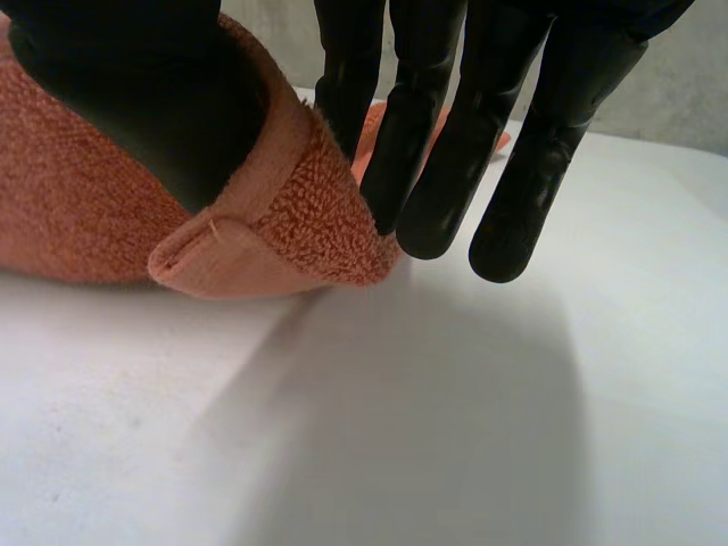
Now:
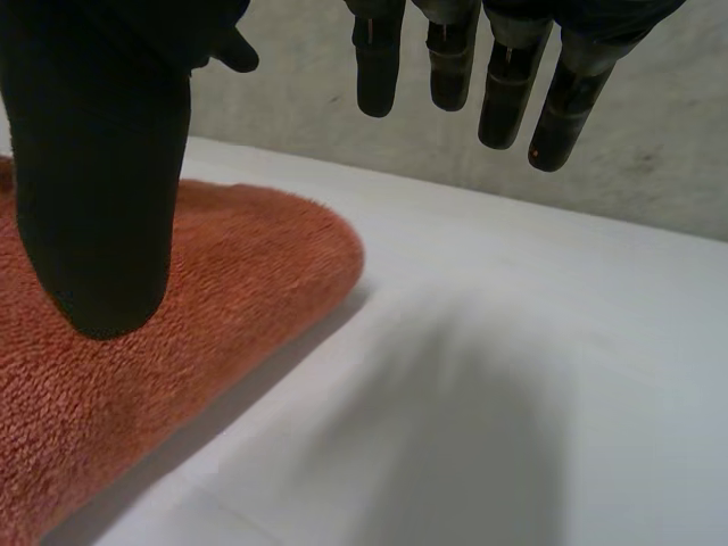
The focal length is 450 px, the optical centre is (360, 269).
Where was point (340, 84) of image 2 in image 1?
out of view
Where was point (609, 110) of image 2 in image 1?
out of view
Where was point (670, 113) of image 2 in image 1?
out of view
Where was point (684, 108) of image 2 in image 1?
out of view
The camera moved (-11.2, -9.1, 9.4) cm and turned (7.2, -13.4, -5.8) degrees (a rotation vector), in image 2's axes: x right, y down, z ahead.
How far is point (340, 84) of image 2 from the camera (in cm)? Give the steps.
In image 1: out of view, so can't triangulate
Depth by eye ≈ 66.9 cm
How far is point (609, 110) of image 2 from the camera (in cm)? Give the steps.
In image 1: out of view, so can't triangulate
Depth by eye ≈ 51.5 cm
